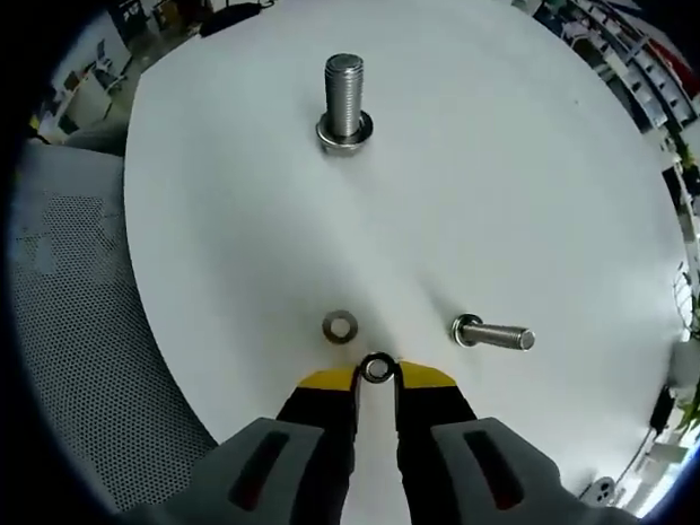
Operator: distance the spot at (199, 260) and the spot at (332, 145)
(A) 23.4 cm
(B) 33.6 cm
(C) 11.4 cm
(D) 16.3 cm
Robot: (C)
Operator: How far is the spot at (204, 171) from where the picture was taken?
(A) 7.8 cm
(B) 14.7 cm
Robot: (B)
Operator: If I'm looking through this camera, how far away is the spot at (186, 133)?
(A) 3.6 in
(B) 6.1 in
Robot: (B)
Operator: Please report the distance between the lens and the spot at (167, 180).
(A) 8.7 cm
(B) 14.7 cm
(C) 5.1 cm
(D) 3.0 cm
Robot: (B)
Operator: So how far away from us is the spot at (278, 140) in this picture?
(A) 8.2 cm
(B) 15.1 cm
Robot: (B)
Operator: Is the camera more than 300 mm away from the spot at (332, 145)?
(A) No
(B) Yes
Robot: (A)
